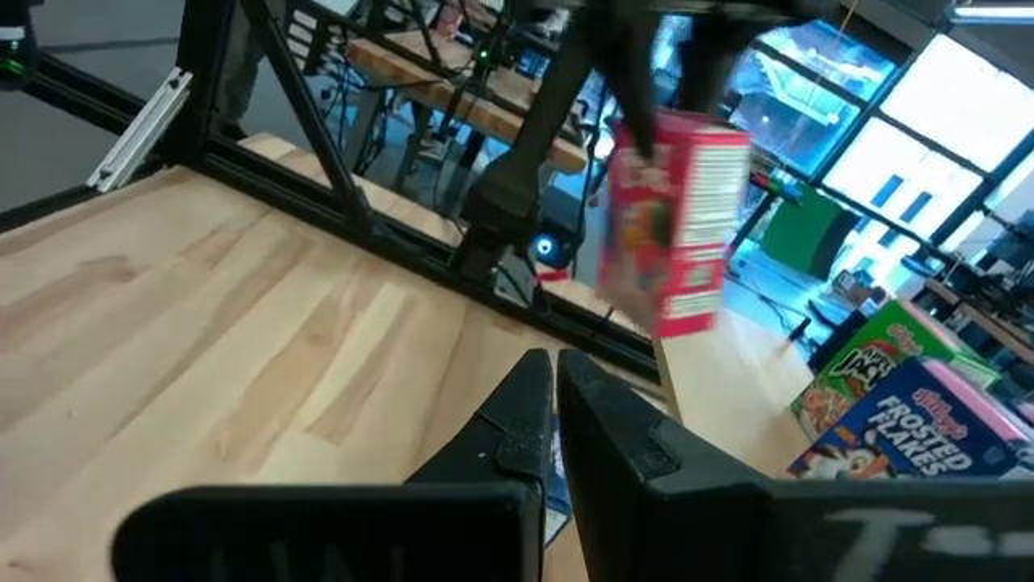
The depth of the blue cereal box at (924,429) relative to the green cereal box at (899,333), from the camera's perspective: closer.
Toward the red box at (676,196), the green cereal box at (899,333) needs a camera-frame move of 19.2 cm left, 8.4 cm up and 9.1 cm back.
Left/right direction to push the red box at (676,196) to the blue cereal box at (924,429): right.
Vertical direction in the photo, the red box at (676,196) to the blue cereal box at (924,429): down.
